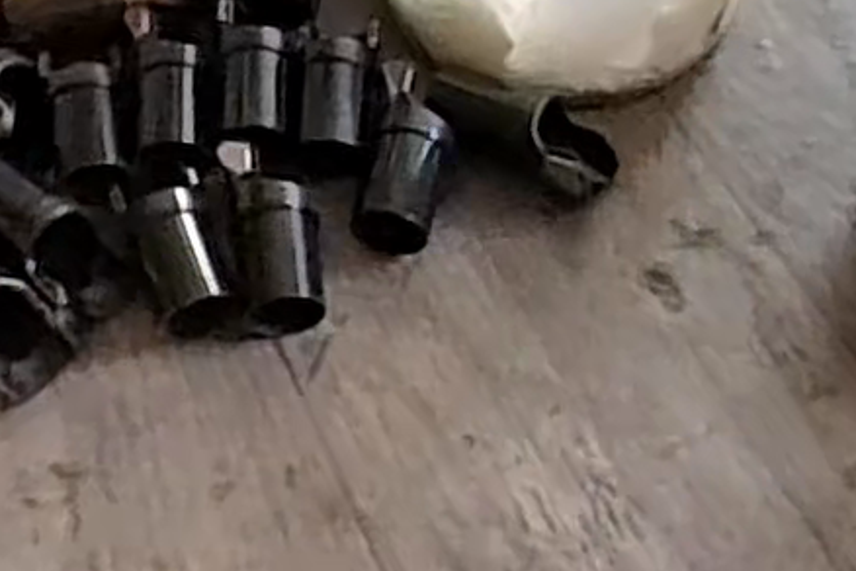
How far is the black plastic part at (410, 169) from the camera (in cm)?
36.3
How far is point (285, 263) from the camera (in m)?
0.337
